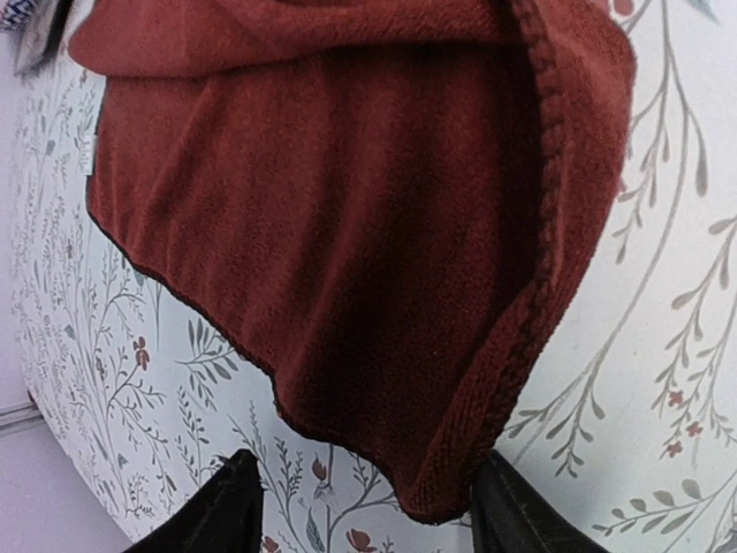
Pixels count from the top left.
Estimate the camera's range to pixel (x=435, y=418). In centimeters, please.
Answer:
9.8
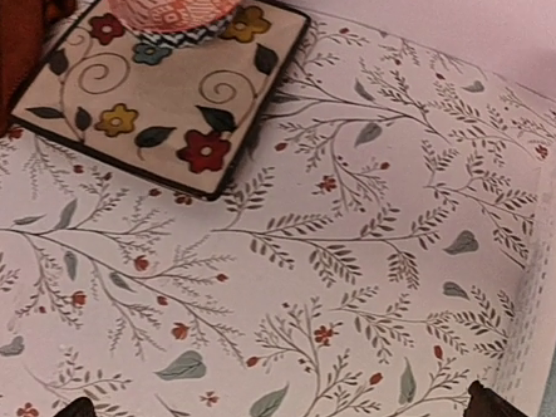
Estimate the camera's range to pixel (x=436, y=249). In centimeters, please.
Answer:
30.9
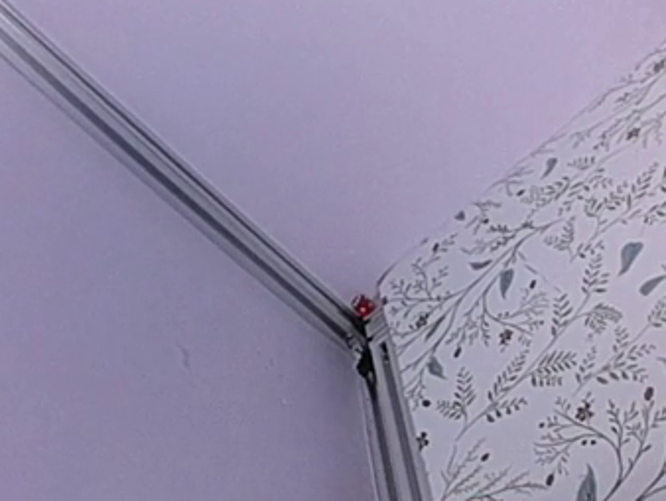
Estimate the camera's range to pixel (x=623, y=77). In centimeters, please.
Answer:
61.8
